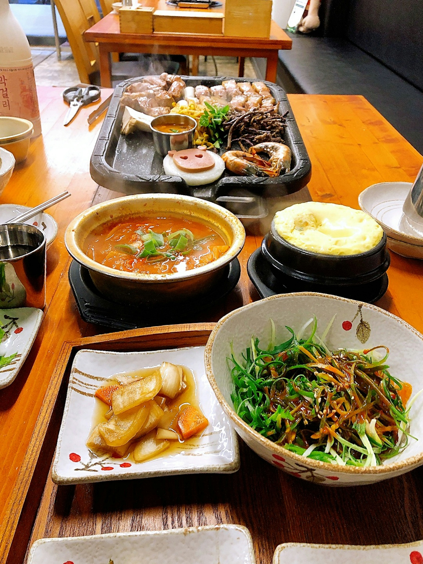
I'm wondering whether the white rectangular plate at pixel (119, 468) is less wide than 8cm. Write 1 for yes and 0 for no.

0

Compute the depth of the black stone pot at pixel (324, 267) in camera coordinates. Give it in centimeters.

54.3cm

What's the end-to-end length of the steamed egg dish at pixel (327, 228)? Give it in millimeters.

114mm

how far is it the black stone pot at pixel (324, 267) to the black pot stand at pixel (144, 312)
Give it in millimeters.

182mm

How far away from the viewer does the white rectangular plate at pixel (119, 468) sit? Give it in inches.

16.5in

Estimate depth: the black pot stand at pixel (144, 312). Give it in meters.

0.546m

